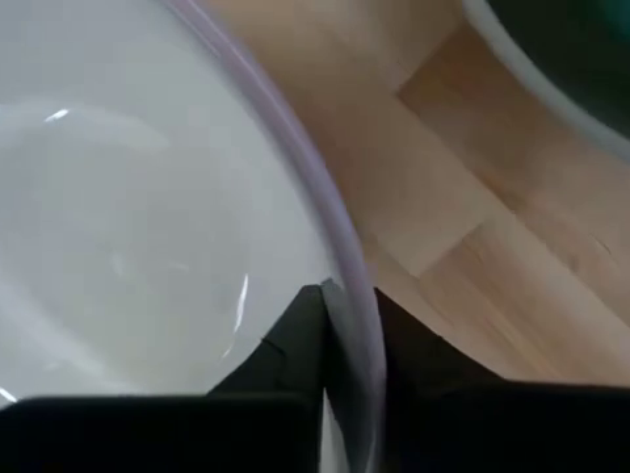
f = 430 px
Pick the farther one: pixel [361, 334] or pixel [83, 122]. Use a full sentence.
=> Given pixel [361, 334] and pixel [83, 122], the farther one from the lens is pixel [83, 122].
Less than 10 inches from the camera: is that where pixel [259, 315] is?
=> Yes.
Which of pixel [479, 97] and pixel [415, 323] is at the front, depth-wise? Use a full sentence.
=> Pixel [479, 97] and pixel [415, 323] differ in depth, and the closer of them is pixel [415, 323].
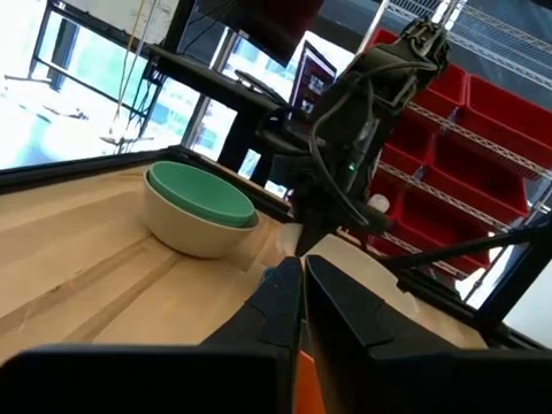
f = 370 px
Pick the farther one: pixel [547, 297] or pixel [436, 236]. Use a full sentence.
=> Given pixel [547, 297] and pixel [436, 236], the farther one from the lens is pixel [547, 297].
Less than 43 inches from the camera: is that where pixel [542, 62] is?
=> No.
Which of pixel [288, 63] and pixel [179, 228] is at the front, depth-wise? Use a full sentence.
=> Pixel [288, 63] and pixel [179, 228] differ in depth, and the closer of them is pixel [179, 228].
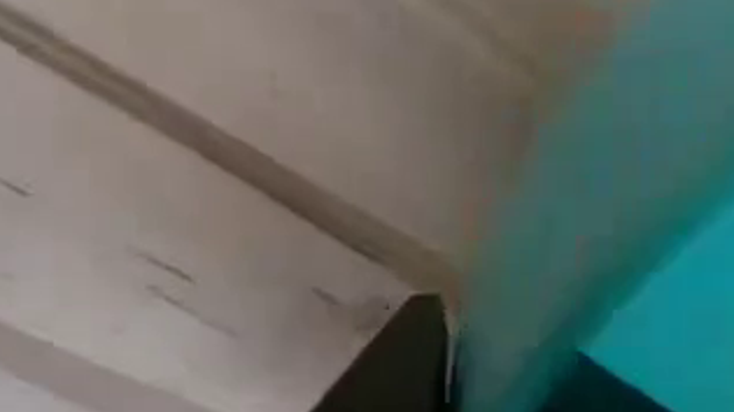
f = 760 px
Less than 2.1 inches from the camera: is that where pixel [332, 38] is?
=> No.
